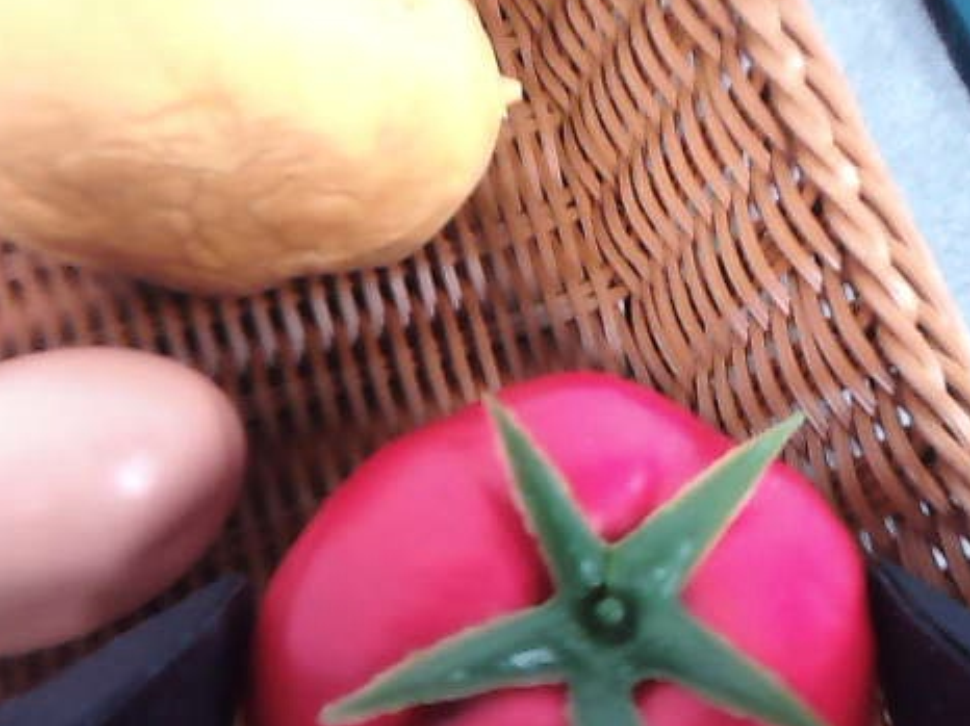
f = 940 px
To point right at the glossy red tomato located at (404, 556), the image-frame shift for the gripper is up.
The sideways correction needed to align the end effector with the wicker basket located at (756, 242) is 3.2 cm right.
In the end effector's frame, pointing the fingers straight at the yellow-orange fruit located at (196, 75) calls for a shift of 5.4 cm left and 6.2 cm up.
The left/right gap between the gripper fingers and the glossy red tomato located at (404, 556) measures 1.9 cm left.
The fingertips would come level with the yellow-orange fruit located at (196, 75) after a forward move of 3.9 cm.
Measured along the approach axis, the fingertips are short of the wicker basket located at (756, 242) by 5.1 cm.
